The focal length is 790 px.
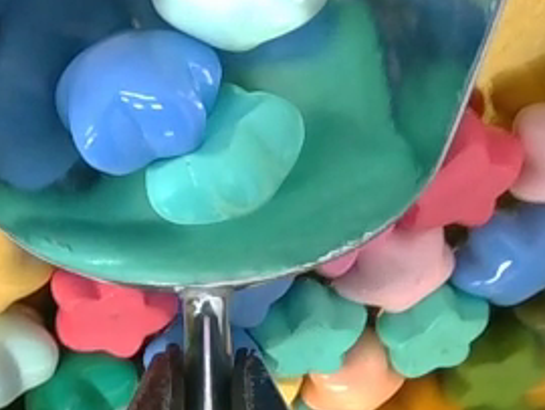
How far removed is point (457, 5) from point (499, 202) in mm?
65

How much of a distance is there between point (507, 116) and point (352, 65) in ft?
0.174

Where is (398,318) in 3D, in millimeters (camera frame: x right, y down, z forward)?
(25, 23, 160)

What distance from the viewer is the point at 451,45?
99mm

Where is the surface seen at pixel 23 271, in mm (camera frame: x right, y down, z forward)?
(-43, 12, 134)

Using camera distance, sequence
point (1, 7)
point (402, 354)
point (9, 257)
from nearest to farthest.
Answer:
point (1, 7) → point (9, 257) → point (402, 354)

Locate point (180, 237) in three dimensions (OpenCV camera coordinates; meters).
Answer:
(-0.013, 0.004, 0.107)

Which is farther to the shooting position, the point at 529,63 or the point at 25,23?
the point at 529,63

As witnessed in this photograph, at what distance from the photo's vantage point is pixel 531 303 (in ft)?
0.560

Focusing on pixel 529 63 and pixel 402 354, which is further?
pixel 402 354

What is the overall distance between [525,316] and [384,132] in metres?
0.083

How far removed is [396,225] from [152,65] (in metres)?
0.063

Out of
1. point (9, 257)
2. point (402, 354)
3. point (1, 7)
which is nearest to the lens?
point (1, 7)

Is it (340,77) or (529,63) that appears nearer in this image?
(340,77)

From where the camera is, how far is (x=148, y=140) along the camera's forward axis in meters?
0.100

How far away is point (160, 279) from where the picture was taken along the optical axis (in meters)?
0.108

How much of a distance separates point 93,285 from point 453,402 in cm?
9.1

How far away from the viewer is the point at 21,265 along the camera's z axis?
134mm

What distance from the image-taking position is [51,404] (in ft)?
0.486

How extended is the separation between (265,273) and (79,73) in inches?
1.43

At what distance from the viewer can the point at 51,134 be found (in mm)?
102

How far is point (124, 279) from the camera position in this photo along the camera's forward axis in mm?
108

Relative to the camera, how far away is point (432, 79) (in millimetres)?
102
